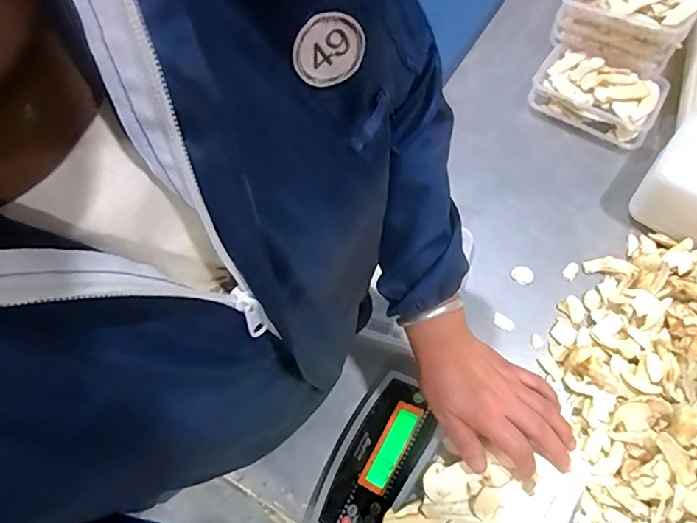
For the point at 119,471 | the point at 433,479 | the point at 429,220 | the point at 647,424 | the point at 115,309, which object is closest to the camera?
the point at 115,309

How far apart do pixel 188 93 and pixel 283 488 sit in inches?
20.40

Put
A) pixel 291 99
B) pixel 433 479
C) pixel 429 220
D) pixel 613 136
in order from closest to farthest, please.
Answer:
pixel 291 99
pixel 429 220
pixel 433 479
pixel 613 136

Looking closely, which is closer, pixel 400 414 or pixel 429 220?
pixel 429 220

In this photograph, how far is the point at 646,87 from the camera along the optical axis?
720 mm

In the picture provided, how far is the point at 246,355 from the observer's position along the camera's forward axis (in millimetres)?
252

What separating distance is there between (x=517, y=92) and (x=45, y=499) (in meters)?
0.77

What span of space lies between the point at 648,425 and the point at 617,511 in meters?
0.10

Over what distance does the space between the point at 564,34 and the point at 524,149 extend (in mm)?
210

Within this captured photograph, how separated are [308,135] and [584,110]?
638mm

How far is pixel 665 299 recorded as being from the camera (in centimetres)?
58.5

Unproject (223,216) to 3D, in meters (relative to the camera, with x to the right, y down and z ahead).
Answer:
(-0.043, -0.015, 0.187)

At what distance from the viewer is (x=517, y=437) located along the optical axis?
436mm

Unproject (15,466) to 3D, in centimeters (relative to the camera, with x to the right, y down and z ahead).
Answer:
(-12.4, 7.8, 20.3)

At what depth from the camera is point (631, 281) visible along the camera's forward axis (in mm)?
631

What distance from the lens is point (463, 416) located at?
45.1cm

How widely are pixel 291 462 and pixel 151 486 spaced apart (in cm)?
34.9

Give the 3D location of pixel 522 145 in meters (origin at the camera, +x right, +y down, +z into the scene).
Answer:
(0.260, -0.172, 0.743)

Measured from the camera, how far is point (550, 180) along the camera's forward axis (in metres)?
0.70

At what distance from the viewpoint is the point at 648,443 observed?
528 mm

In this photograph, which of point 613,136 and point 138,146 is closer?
point 138,146

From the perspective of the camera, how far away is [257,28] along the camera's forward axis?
0.648ft
